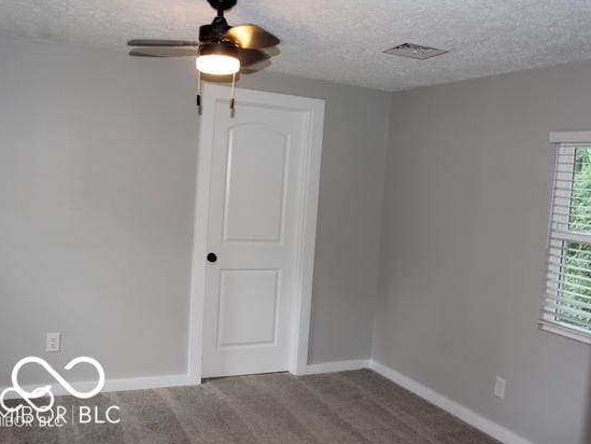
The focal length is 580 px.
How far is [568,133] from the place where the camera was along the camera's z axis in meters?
3.22

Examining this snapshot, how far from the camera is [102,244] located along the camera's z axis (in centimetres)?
387

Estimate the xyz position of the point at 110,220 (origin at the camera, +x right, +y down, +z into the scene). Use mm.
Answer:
(-1233, -11, 3882)

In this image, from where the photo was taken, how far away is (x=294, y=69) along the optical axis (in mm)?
4096

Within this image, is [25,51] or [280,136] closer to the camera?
[25,51]

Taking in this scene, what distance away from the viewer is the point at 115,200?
3.88 metres

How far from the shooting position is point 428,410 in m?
4.01

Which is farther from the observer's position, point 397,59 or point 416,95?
point 416,95

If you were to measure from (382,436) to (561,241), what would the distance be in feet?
5.18

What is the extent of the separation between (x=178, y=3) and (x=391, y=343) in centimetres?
310

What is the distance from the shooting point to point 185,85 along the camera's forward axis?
158 inches

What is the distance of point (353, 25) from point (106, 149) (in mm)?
1896

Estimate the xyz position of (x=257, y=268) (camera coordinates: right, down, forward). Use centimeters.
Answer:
(-29, 36, 445)

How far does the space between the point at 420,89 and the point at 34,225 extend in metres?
2.91

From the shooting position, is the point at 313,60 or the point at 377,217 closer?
the point at 313,60

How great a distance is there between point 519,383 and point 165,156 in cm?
272

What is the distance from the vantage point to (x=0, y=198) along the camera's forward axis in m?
3.61

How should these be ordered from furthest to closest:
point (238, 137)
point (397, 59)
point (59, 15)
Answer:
1. point (238, 137)
2. point (397, 59)
3. point (59, 15)

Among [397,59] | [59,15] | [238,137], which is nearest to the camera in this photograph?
[59,15]

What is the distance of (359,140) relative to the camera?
466 centimetres

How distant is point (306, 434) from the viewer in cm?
349

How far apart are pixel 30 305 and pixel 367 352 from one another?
262 centimetres

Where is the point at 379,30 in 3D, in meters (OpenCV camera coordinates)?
(0.42, -0.96, 2.89)
